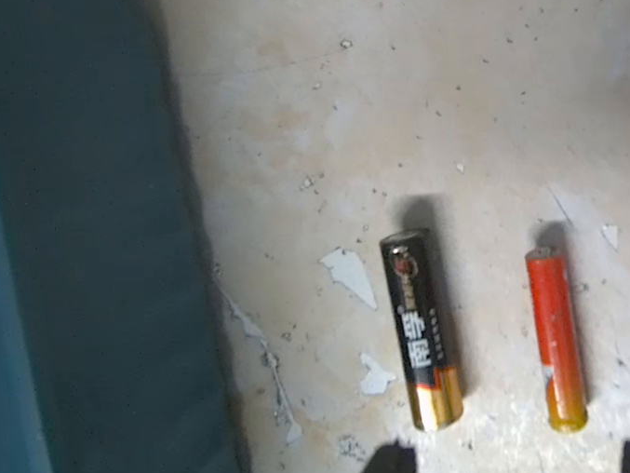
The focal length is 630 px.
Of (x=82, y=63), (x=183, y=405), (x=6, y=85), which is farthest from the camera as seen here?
(x=183, y=405)

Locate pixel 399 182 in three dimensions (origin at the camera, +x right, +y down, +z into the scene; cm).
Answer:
(2.4, -1.4, 17.8)

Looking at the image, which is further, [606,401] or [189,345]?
[189,345]

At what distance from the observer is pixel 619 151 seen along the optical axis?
143 mm

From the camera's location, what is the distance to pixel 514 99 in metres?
0.15

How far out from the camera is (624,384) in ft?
0.51

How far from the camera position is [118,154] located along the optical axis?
18.7 cm

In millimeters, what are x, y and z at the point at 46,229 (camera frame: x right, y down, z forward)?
(-57, -3, 165)

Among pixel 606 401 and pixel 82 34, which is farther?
pixel 82 34

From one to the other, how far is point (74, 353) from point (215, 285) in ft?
0.19

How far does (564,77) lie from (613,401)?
81 millimetres

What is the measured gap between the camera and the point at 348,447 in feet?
0.68

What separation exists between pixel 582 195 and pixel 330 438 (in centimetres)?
10.6

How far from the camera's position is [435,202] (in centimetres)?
17.3

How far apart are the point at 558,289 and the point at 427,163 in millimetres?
48

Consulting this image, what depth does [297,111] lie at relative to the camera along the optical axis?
0.624 feet

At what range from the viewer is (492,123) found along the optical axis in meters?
0.16

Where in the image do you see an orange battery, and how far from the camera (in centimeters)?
(556, 335), 15.4 centimeters
